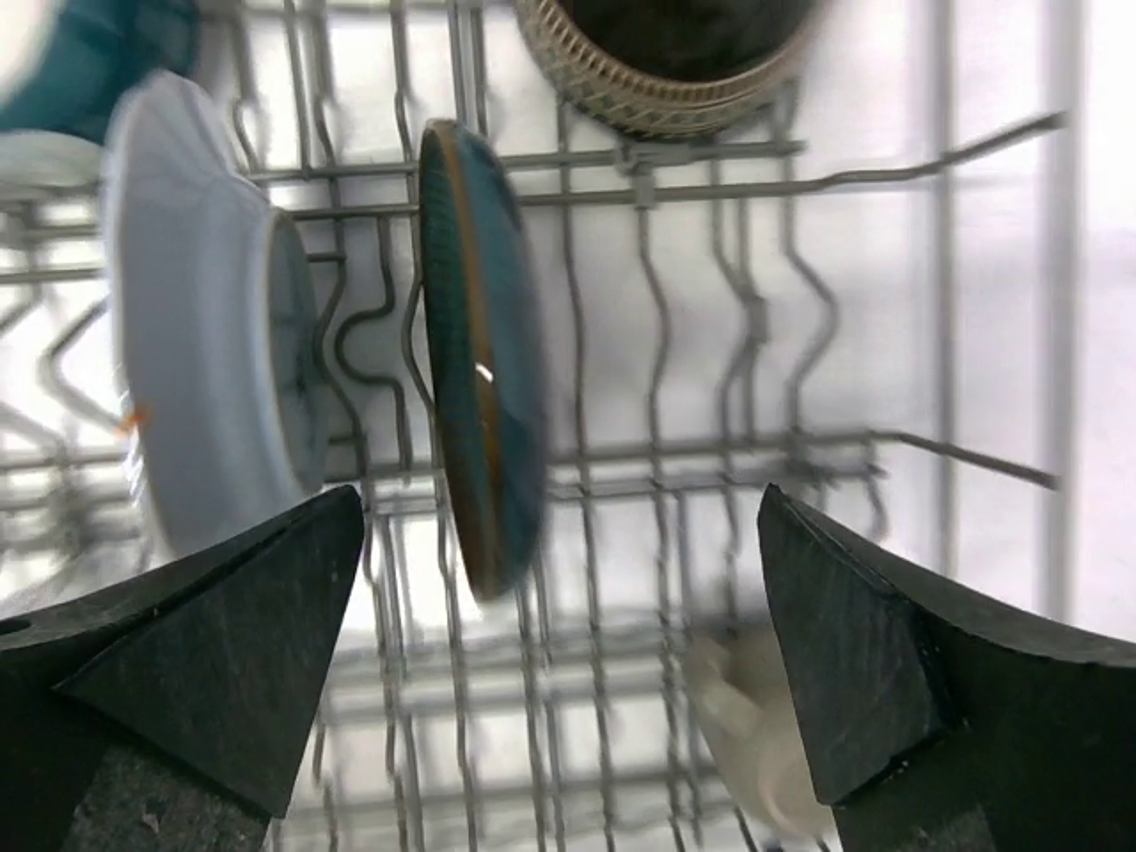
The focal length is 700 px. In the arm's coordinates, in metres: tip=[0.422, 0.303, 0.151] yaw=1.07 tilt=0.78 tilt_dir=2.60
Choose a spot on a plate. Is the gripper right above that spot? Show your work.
Plate: at (483, 323)
Spot straight below the gripper: (558, 496)
Offset right in the picture: about -0.014 m
Offset up in the picture: about 0.039 m
Picture right, in the arm's axes = (cos(yaw), sin(yaw)) = (cos(1.07), sin(1.07)) = (0.480, 0.877)
Picture up, in the arm's axes = (-sin(yaw), cos(yaw)) = (-0.877, 0.480)
Move = offset right * picture right + offset up * picture up = -0.014 * (0.480, 0.877) + 0.039 * (-0.877, 0.480) = (-0.041, 0.006) m
Target = tip + move = (0.422, 0.303) + (-0.041, 0.006) = (0.381, 0.309) m
Length of the move = sqrt((-0.041)^2 + 0.006^2) = 0.041 m
Lined up (within 0.02 m)? 0.041 >= 0.02, so no
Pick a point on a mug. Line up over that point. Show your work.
Mug: at (73, 54)
Spot straight below the gripper: (558, 496)
Offset right in the picture: about -0.143 m
Offset up in the picture: about 0.121 m
Picture right, in the arm's axes = (cos(yaw), sin(yaw)) = (cos(1.07), sin(1.07)) = (0.480, 0.877)
Picture up, in the arm's axes = (-sin(yaw), cos(yaw)) = (-0.877, 0.480)
Move = offset right * picture right + offset up * picture up = -0.143 * (0.480, 0.877) + 0.121 * (-0.877, 0.480) = (-0.175, -0.067) m
Target = tip + move = (0.422, 0.303) + (-0.175, -0.067) = (0.247, 0.236) m
Length of the move = sqrt((-0.175)^2 + (-0.067)^2) = 0.187 m
Lined up already (within 0.02 m)? 0.187 >= 0.02, so no
